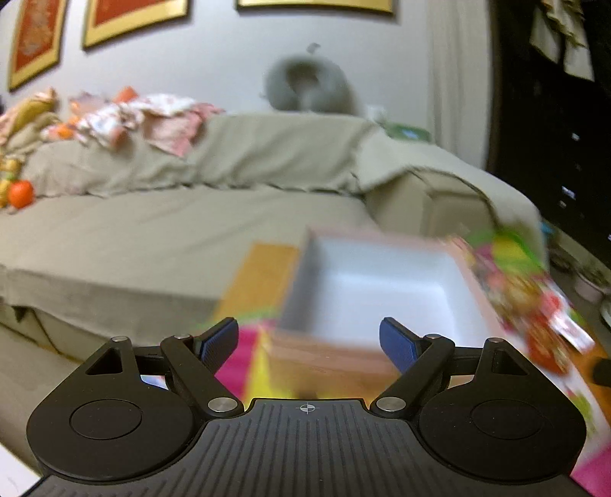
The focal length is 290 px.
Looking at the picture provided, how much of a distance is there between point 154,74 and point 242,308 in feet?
4.296

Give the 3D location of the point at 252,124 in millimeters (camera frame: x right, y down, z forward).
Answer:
(-196, -464, 952)

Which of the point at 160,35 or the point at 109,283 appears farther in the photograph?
the point at 160,35

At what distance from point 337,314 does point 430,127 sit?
927 mm

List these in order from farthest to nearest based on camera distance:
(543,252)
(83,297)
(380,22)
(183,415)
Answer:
(380,22), (83,297), (543,252), (183,415)

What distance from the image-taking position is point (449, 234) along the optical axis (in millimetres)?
450

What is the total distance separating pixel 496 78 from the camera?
0.596 meters

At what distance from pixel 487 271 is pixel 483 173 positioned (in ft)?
1.086

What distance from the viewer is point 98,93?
1027mm

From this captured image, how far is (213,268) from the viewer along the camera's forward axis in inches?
21.77

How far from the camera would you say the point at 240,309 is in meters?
0.333

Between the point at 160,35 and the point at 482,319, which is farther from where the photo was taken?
the point at 160,35

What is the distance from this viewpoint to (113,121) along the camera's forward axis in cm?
86.3

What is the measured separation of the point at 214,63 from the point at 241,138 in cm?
45.6

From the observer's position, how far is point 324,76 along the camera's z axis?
985 millimetres

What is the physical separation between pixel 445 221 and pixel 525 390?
1.428 ft

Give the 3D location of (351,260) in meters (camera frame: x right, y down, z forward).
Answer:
(0.058, 0.010, 0.367)

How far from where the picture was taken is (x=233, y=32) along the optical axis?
95.1 centimetres

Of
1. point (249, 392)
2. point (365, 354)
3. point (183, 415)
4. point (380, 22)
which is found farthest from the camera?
point (380, 22)

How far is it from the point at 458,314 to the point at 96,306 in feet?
2.343

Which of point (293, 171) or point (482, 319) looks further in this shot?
point (293, 171)

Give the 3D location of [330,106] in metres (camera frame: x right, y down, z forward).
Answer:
(0.092, -0.576, 1.016)

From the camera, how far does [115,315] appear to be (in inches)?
21.22
